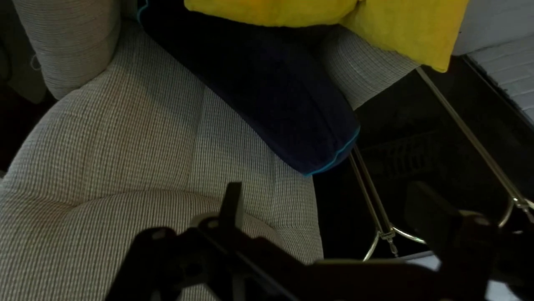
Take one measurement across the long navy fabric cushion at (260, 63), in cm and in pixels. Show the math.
Physical size ≈ 16.3 cm
Opposite edges: (225, 101), (289, 34)
Apparent size = sqrt((289 - 225)^2 + (101 - 34)^2) = 93 px
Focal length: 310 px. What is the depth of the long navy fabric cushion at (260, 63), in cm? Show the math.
Depth = focal length * physical size / apparent size = 310 * 16.3 / 93 = 54.3 cm
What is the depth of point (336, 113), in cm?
59.4
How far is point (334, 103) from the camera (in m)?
0.590
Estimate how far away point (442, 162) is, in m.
0.881
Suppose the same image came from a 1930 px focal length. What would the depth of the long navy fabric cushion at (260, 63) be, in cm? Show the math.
Depth = focal length * physical size / apparent size = 1930 * 16.3 / 93 = 338.3 cm
